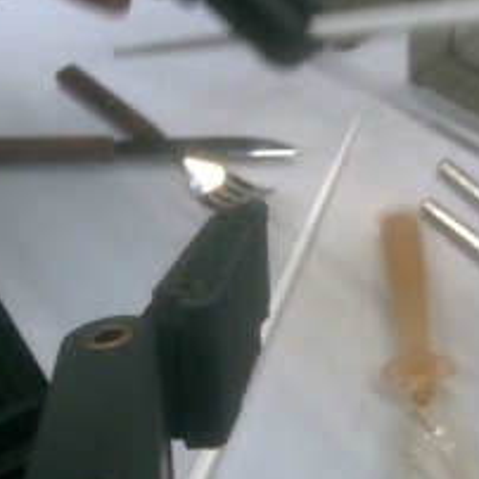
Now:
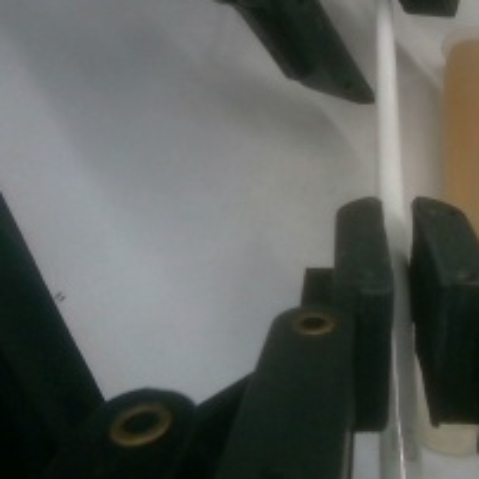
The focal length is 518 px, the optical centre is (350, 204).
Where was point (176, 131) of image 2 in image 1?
hidden
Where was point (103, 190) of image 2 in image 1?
hidden
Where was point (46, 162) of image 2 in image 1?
hidden
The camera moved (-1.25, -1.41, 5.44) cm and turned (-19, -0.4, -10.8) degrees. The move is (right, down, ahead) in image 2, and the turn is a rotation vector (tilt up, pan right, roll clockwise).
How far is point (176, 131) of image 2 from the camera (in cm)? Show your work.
Match in image 1: hidden, so can't triangulate
Estimated depth ≈ 17.3 cm
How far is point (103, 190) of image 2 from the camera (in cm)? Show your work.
Match in image 1: hidden, so can't triangulate
Estimated depth ≈ 16.5 cm
